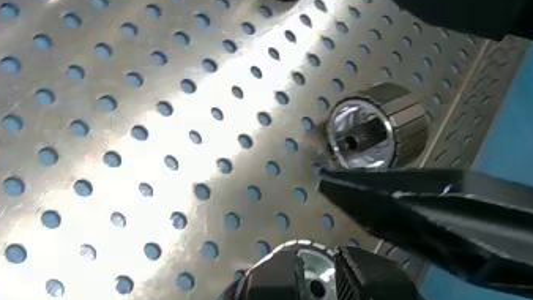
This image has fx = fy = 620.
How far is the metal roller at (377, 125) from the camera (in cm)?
24.2
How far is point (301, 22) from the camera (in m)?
0.27
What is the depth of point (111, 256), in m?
0.20
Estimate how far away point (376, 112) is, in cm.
24.0
